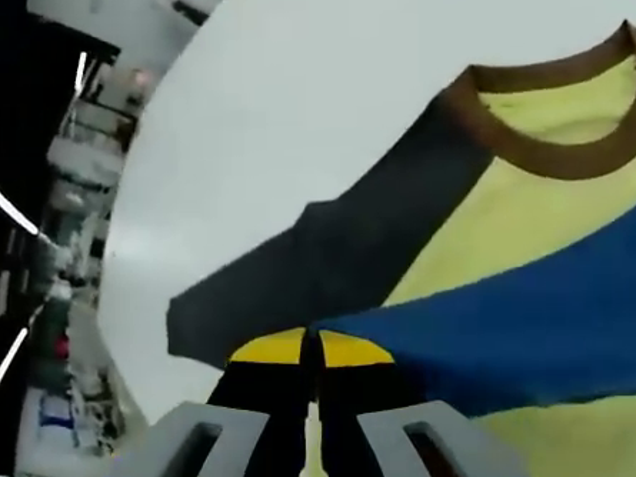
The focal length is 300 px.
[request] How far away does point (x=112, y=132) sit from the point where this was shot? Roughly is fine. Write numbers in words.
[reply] Fourteen feet
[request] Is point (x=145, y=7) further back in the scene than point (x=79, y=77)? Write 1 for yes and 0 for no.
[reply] 0
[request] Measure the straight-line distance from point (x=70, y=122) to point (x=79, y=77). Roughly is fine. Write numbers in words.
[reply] Three feet
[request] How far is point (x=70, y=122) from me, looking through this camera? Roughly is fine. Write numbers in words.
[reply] Twelve feet
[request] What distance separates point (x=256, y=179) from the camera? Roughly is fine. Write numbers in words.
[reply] One foot
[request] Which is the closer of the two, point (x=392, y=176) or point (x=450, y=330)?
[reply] Point (x=450, y=330)
